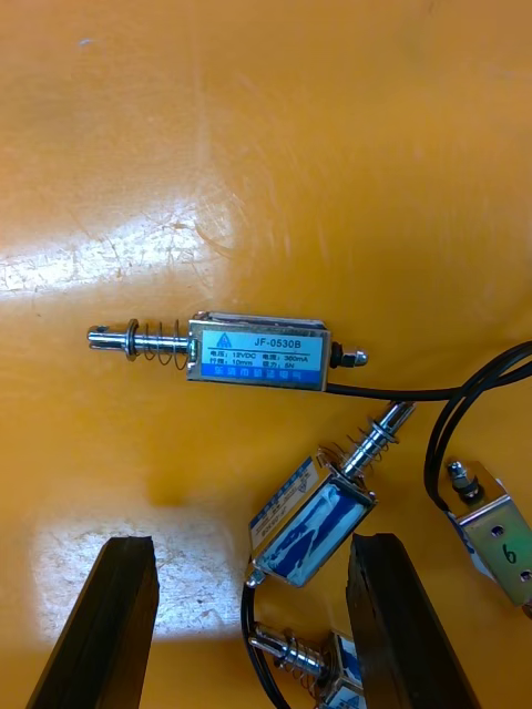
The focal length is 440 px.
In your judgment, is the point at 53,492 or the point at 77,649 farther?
the point at 53,492

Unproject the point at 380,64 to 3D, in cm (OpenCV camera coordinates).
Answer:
(2.8, -6.2, 9.5)

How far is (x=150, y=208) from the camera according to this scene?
10.1 cm

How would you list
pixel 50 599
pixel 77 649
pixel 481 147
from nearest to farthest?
pixel 77 649 → pixel 481 147 → pixel 50 599

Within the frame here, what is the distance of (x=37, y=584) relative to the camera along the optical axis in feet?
0.40

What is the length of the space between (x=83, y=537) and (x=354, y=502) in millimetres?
74

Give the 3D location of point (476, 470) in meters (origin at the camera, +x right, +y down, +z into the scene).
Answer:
(0.056, 0.032, 0.110)

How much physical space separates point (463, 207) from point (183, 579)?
12.1cm

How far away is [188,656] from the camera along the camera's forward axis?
0.414 ft

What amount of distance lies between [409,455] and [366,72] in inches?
3.63

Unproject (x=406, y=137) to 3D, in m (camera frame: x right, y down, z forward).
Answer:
(0.034, -0.047, 0.098)

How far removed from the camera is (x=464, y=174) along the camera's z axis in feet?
0.33

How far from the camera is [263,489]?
115 mm

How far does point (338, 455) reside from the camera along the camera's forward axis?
112 mm

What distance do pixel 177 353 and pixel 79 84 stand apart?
64mm

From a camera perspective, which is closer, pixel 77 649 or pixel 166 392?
pixel 77 649

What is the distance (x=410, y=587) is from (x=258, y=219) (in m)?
0.09

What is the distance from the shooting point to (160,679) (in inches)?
5.03

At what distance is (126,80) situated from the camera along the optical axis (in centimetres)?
9.6

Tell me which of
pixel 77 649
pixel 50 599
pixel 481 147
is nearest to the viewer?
pixel 77 649

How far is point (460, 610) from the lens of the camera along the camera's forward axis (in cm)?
12.2

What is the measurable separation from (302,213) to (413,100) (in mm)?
35

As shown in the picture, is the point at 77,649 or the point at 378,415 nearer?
the point at 77,649
